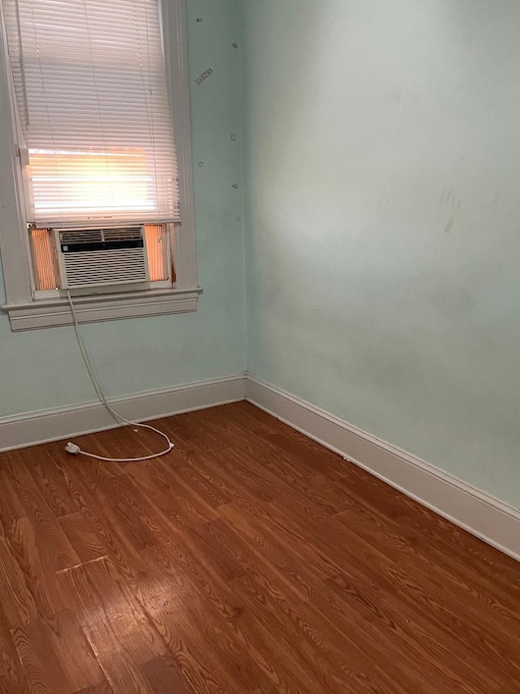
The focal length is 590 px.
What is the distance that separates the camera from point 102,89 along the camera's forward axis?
9.62 ft

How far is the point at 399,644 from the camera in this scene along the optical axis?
66.7 inches

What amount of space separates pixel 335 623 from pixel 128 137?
244 cm

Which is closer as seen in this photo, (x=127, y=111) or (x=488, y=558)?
(x=488, y=558)

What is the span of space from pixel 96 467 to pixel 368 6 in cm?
232

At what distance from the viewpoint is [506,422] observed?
2.06 meters

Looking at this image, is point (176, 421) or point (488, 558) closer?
point (488, 558)

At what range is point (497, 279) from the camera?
6.59 ft

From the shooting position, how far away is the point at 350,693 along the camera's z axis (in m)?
1.53

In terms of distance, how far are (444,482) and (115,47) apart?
2.53m

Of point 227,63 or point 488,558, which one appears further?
point 227,63

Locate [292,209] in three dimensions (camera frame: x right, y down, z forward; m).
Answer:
(0.17, -0.70, 3.02)

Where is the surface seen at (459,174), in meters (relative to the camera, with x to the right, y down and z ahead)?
(0.71, -0.61, 2.09)

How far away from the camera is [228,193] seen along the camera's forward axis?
340 centimetres

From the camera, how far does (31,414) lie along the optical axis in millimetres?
3049

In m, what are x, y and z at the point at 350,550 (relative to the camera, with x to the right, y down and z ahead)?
(0.33, 0.74, 2.14)

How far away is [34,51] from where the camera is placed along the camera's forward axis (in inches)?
109

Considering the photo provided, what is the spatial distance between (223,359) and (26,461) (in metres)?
1.24

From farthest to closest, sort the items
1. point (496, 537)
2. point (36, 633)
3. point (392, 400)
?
point (392, 400) → point (496, 537) → point (36, 633)

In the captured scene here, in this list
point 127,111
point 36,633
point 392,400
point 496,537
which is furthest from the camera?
point 127,111

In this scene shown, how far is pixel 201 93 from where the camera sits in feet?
10.5

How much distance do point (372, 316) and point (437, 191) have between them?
2.05 feet

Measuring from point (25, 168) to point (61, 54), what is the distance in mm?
554
